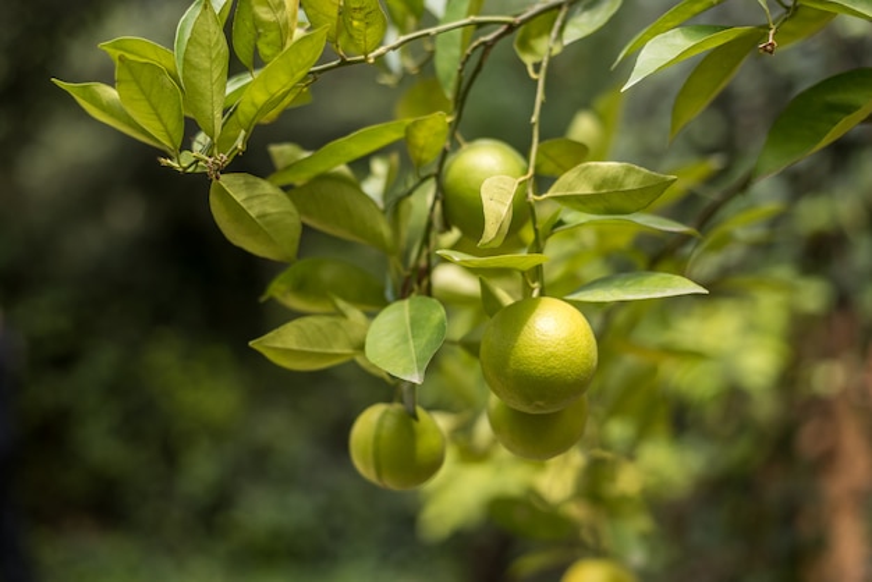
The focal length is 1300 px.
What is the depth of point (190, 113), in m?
0.685
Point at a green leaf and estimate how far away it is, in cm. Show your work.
Location: (635, 287)
Opposite edges: (564, 297), (702, 287)
Size in the image = sqrt((702 - 564)**2 + (297 - 287)**2) = 138 px
Physical size ~ 7.4 cm
Depth = focal length * physical size / size in the image = 1300 * 7.4 / 138 = 69.7 cm
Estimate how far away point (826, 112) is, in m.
0.729
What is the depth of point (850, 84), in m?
0.727
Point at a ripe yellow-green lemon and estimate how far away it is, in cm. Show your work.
Location: (538, 354)
Opposite edges: (489, 386), (587, 322)
Size in the image = sqrt((587 - 489)**2 + (386 - 322)**2) = 117 px
Physical size ~ 6.2 cm
Depth = focal length * physical size / size in the image = 1300 * 6.2 / 117 = 68.9 cm
